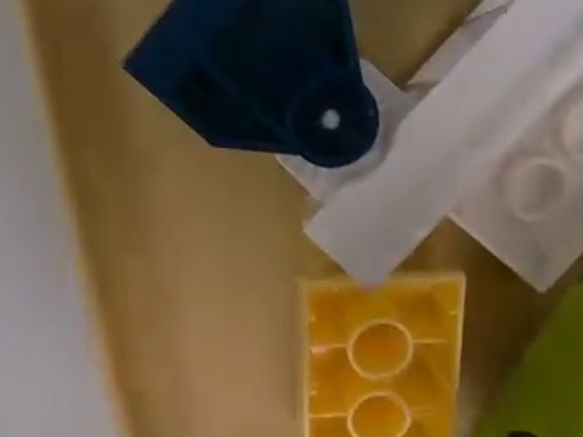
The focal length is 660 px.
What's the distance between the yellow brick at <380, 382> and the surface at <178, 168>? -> The straight-line distance between the yellow brick at <380, 382> and the surface at <178, 168> is 6.3 cm.
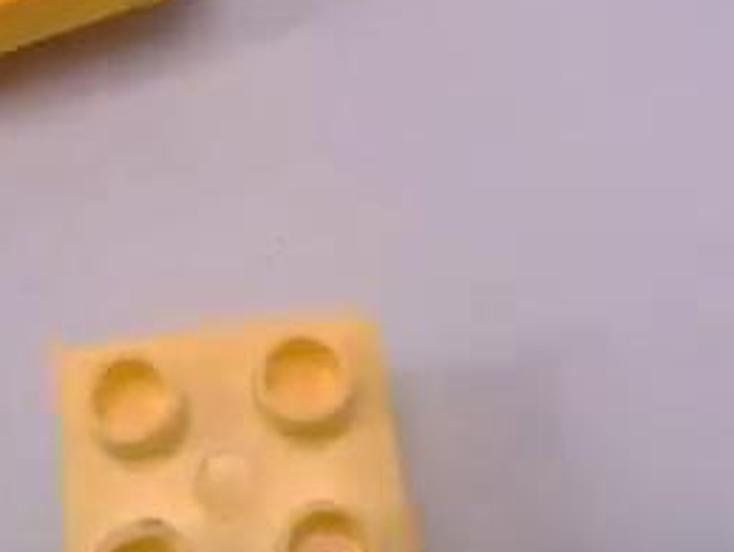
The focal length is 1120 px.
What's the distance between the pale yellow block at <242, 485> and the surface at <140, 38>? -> The straight-line distance between the pale yellow block at <242, 485> and the surface at <140, 38> is 7.5 cm.
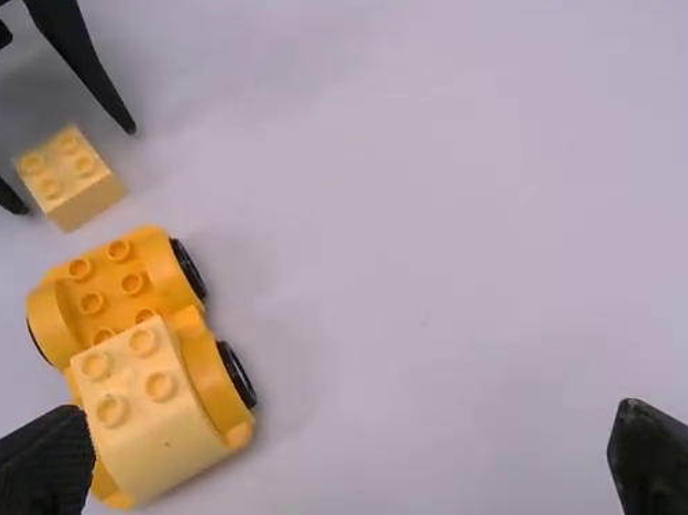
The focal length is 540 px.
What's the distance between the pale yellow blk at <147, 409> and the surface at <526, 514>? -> The straight-line distance between the pale yellow blk at <147, 409> and the surface at <526, 514> is 13.2 cm.
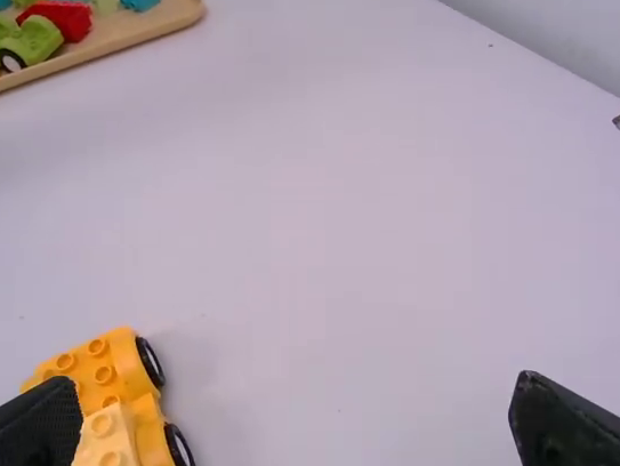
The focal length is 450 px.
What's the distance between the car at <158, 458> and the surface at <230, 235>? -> The straight-line distance between the car at <158, 458> and the surface at <230, 235> is 14.1 cm.
